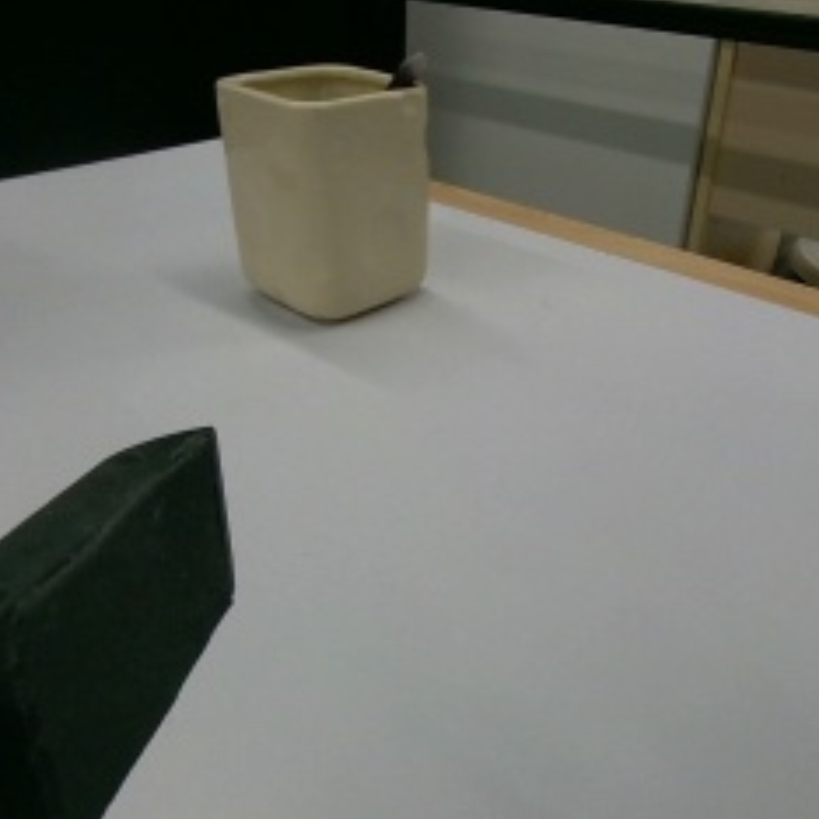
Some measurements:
Judging by the image, how wide do you think the cup at (327,187) is? Reply in plain English.
97 millimeters wide.
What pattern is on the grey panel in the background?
Horizontal stripes
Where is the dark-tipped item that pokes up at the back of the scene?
It is inside the cream squarish cup, sticking out over the rim.
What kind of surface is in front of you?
A plain white tabletop
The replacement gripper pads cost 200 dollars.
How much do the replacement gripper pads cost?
200 dollars
